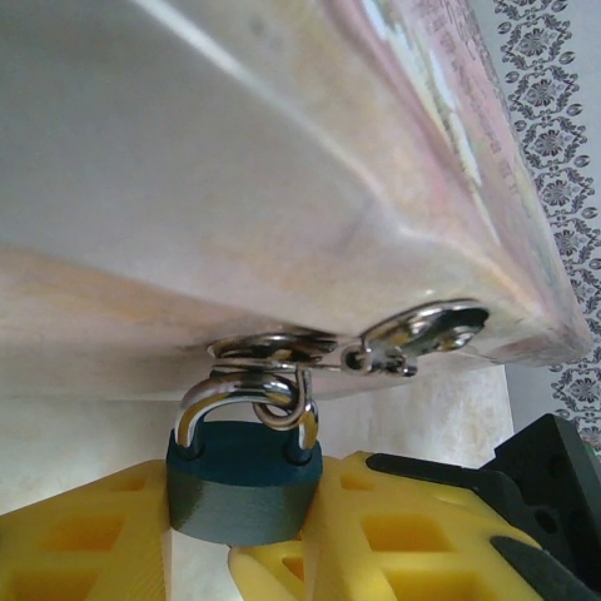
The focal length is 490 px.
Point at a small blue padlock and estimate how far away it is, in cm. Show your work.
Location: (242, 478)
Edge pixels: (167, 458), (321, 458)
Apparent size = 321 - 167 = 154 px
True size ≈ 2.6 cm
Depth = focal length * true size / apparent size = 490 * 2.6 / 154 = 8.3 cm
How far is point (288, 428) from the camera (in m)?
0.078
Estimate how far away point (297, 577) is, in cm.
10.5
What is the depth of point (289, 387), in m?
0.072
